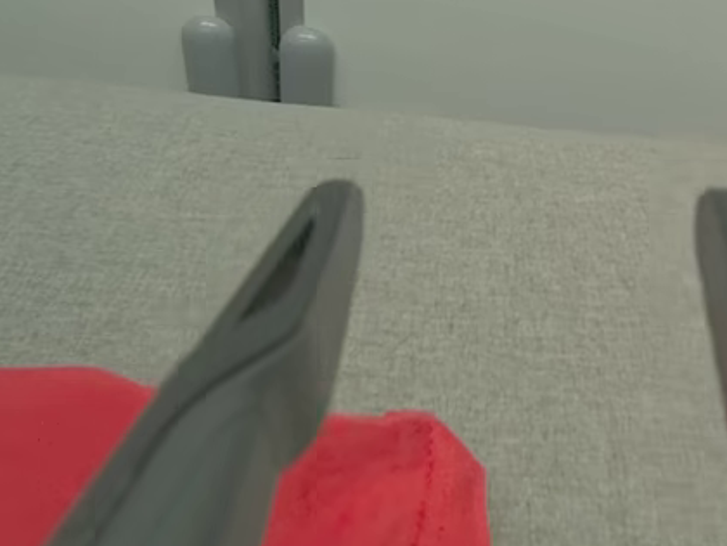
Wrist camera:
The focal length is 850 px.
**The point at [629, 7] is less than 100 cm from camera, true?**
Yes

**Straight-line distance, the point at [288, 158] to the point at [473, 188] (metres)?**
0.069 m

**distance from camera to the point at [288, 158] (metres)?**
0.320 m

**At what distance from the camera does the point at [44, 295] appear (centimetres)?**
26.1 cm

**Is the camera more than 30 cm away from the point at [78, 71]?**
Yes

